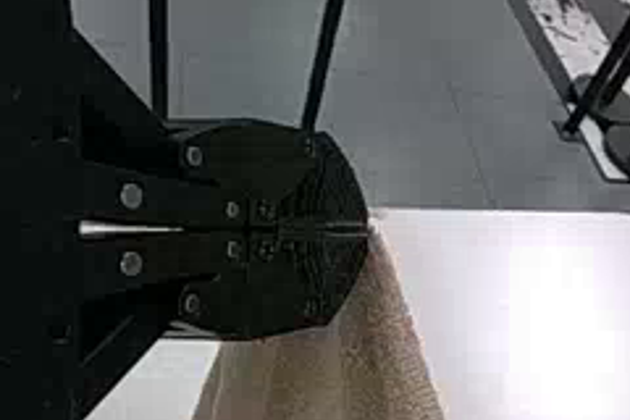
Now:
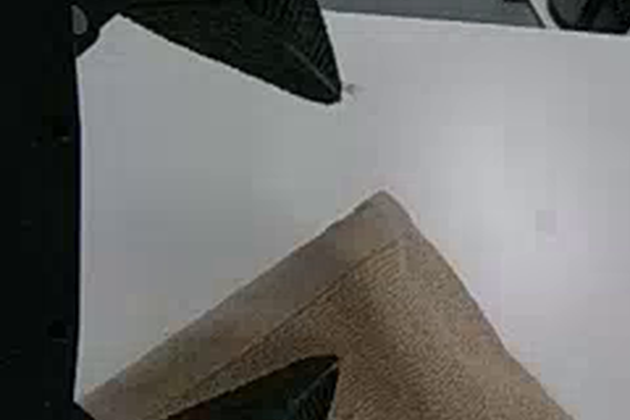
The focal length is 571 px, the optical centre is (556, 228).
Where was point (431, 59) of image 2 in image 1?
[424, 243]
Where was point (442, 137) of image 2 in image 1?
[419, 312]
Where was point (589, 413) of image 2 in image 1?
out of view
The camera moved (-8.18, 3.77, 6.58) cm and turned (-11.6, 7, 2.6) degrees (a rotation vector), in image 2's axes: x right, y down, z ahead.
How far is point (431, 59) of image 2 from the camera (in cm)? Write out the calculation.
Same point in image 1: (424, 243)
Lens distortion: small
Corrected for the turn = (424, 243) rotated by (11.6, -7, -2.6) degrees = (343, 133)
Disparity in x = 343 - 431 = -88 px
Pixels from centre = 343 - 556 = -213 px
Depth = (focal length * move right - pixels from centre * move ahead) / disparity = (571 * (-8.18) - (-213) * 6.58) / (-88) = (-4670.78 - (-1401.54)) / (-88) = -3269.24 / (-88) = 37.2 cm
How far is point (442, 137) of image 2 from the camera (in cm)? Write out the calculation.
Same point in image 1: (419, 312)
Lens distortion: small
Corrected for the turn = (419, 312) rotated by (11.6, -7, -2.6) degrees = (346, 205)
Disparity in x = 346 - 442 = -96 px
Pixels from centre = 346 - 556 = -210 px
Depth = (focal length * move right - pixels from centre * move ahead) / disparity = (571 * (-8.18) - (-210) * 6.58) / (-96) = (-4670.78 - (-1381.8)) / (-96) = -3288.98 / (-96) = 34.3 cm
